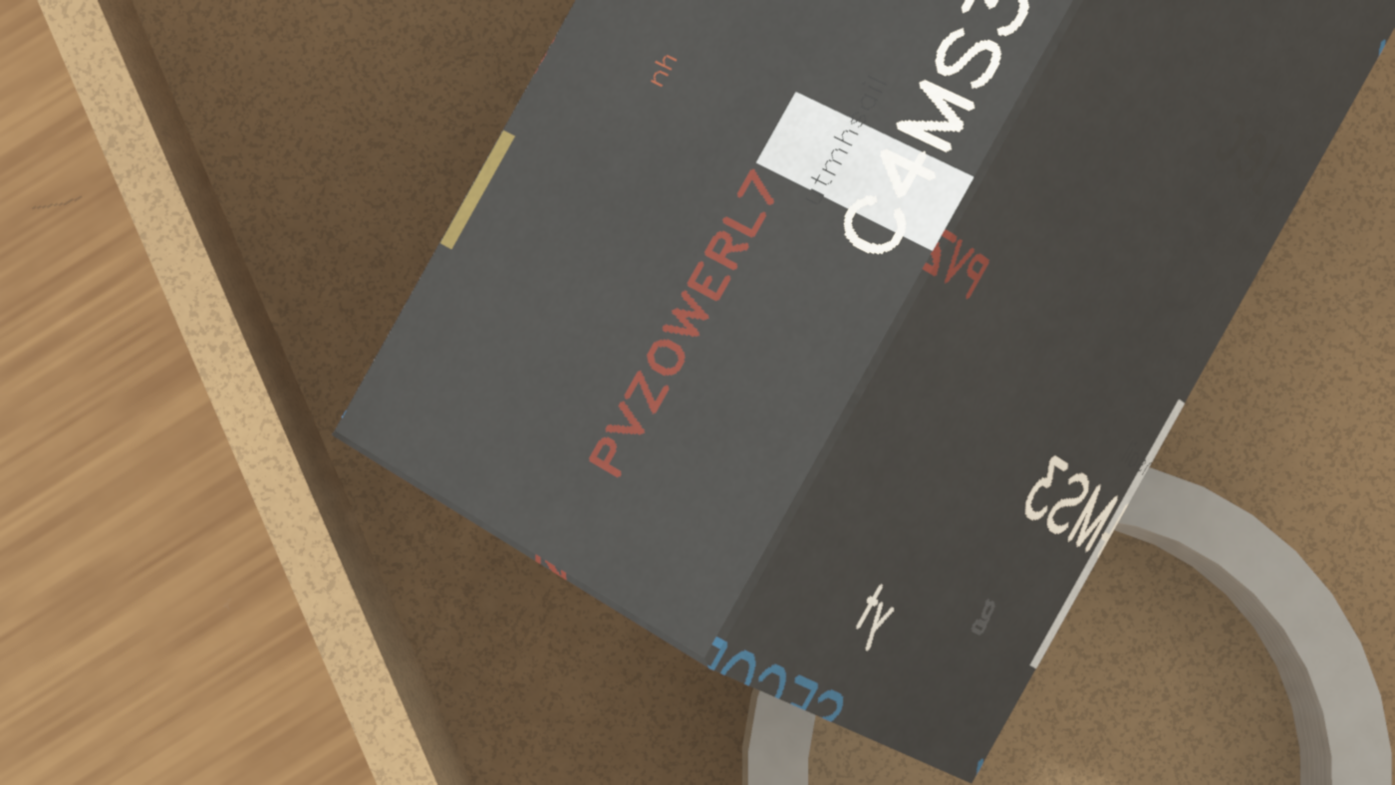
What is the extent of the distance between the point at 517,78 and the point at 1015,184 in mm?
126

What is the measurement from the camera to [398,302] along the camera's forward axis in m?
0.539

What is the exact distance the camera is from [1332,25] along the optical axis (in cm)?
47.8

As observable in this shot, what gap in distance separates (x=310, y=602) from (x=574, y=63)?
0.079 metres

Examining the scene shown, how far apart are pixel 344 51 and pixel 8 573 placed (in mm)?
94

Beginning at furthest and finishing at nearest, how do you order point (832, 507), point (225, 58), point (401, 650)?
point (225, 58), point (401, 650), point (832, 507)

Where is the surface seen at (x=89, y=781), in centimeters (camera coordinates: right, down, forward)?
(-9.2, 5.9, 53.7)

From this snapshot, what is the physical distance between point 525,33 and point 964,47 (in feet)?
0.399

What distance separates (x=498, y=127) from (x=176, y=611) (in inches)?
3.47

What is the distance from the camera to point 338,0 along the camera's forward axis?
54.2 centimetres

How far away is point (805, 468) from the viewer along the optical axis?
431 millimetres

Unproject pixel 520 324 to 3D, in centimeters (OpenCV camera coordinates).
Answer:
(-2.3, -0.9, 45.9)

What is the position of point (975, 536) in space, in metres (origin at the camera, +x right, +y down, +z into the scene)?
(0.036, 0.019, 0.464)

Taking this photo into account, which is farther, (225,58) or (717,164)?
(225,58)

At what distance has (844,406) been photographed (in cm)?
43.1

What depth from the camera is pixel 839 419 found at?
43.1cm

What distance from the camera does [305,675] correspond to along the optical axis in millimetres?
538

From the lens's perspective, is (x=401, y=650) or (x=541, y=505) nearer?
(x=541, y=505)

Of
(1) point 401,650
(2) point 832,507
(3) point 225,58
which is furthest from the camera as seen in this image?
(3) point 225,58

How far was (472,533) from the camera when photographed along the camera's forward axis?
537mm

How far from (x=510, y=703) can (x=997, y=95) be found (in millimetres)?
148

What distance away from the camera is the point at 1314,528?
54.0cm
